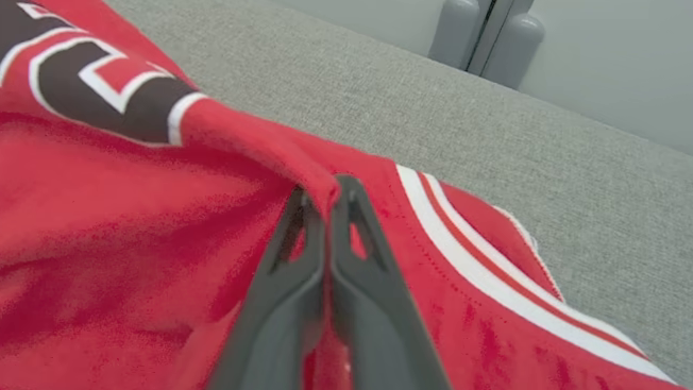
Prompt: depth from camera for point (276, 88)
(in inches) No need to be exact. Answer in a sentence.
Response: Seen from the camera, point (276, 88) lies at a depth of 11 inches.

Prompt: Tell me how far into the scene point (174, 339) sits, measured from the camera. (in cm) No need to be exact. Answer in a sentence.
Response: The estimated depth of point (174, 339) from the camera is 17 centimeters.

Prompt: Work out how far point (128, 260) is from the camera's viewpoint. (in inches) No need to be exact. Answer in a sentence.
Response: The distance from the camera to point (128, 260) is 6 inches.

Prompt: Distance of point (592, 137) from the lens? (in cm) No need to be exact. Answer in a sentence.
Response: The range from the camera to point (592, 137) is 31 centimeters.

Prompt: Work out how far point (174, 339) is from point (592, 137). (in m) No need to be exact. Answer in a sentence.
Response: The straight-line distance between point (174, 339) and point (592, 137) is 0.26 meters.

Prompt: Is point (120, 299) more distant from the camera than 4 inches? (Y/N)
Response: Y

